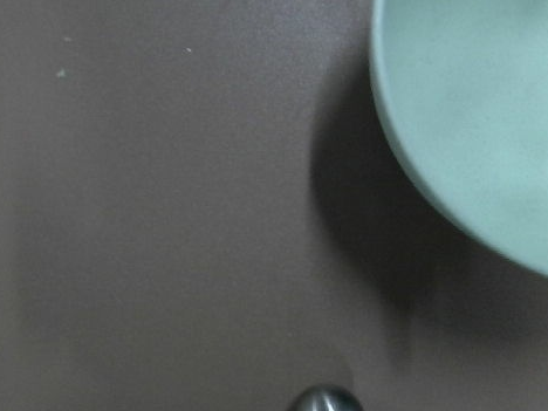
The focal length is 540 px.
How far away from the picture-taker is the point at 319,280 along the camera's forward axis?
194 mm

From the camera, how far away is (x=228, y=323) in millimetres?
191

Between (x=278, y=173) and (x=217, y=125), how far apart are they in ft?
0.092

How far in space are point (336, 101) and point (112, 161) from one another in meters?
0.084

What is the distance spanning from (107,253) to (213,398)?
2.50 inches

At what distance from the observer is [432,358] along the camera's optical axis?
0.638 ft

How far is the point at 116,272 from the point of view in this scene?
0.622ft

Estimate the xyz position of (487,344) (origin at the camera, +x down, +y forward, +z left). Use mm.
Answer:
(49, 196, -76)

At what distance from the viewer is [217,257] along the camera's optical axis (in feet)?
0.630

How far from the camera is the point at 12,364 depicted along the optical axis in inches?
7.31

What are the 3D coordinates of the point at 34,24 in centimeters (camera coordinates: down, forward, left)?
(-6.6, 19.3, 8.7)

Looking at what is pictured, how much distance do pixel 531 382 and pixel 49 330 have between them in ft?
0.561

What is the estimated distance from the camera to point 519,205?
18.7 centimetres

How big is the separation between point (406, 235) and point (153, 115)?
0.101m

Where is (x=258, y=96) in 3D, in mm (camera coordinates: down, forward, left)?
(-40, 196, 6)

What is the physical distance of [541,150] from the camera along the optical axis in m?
0.196

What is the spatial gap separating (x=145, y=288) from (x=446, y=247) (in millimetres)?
108

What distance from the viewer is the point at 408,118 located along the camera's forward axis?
0.611 ft
